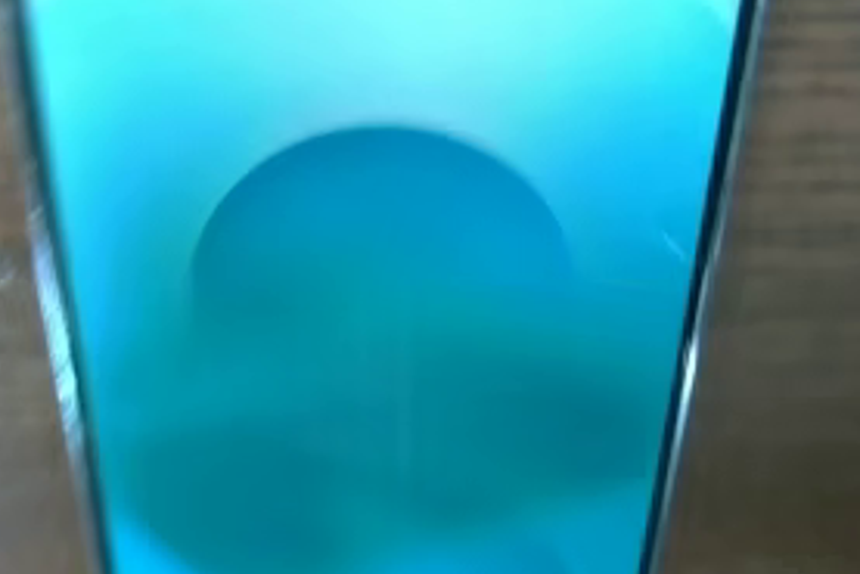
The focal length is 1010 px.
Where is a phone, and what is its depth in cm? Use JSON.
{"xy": [380, 54], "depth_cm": 9.6}
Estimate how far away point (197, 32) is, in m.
0.094
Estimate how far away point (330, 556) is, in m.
0.126
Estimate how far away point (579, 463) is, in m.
0.122
